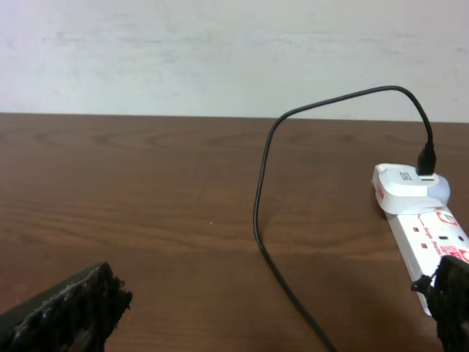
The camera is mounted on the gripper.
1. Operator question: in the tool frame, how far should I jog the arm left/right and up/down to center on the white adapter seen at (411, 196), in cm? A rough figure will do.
14 cm right and 8 cm down
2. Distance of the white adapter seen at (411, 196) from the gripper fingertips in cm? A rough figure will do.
~26 cm
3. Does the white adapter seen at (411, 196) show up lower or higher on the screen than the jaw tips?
higher
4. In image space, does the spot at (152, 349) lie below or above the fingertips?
below
